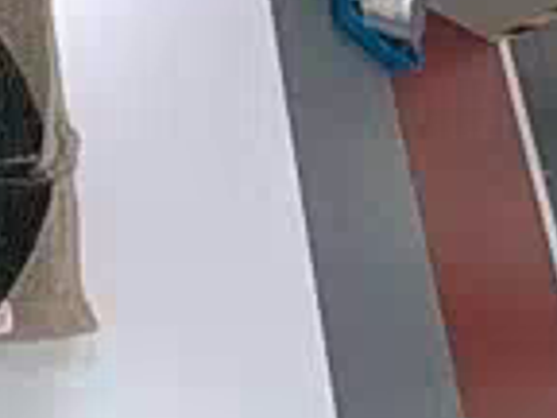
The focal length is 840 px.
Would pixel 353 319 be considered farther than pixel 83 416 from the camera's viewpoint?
Yes

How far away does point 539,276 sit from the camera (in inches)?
107.33

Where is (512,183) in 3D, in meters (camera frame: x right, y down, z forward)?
(0.790, -0.085, 2.784)

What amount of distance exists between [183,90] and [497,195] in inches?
92.28

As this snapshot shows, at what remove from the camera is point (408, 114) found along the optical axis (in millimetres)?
2347

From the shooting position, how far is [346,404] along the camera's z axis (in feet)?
5.743

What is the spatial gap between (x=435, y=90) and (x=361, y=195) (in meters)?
0.660

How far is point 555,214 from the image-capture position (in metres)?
2.989

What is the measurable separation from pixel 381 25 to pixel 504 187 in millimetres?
828

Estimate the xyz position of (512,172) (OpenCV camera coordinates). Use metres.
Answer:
(0.799, -0.126, 2.815)

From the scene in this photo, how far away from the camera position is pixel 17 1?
12.34 inches

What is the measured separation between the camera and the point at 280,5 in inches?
78.75

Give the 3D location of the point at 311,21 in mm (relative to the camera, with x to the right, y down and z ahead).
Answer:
(85, -471, 2083)

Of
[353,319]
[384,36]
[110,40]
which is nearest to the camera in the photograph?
[110,40]

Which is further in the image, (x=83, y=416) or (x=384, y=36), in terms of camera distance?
(x=384, y=36)

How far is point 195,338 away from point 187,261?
0.036m

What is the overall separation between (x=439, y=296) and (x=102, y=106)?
1.884 metres

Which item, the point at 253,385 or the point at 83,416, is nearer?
the point at 83,416

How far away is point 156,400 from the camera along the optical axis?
35.2cm

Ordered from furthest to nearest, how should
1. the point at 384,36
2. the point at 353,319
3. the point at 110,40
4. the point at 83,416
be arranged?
the point at 384,36 → the point at 353,319 → the point at 110,40 → the point at 83,416

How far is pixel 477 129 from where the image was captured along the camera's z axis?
2.688m

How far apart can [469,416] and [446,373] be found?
128 mm

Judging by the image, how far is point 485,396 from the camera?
2211 mm
